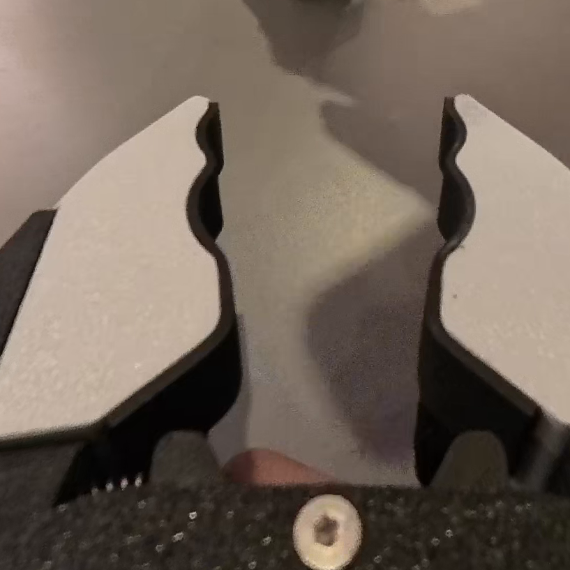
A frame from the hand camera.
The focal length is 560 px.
distance camera to pixel (499, 77) = 0.21 metres.
pixel (492, 354) vs pixel (361, 234) farther = Pixel (361, 234).
depth of pixel (321, 91) = 0.22 metres.
farther target (pixel (340, 474), pixel (473, 134)) = Pixel (340, 474).
pixel (167, 1) z-depth = 0.25 metres.
true distance pixel (361, 234) to pixel (340, 474) = 0.07 metres.
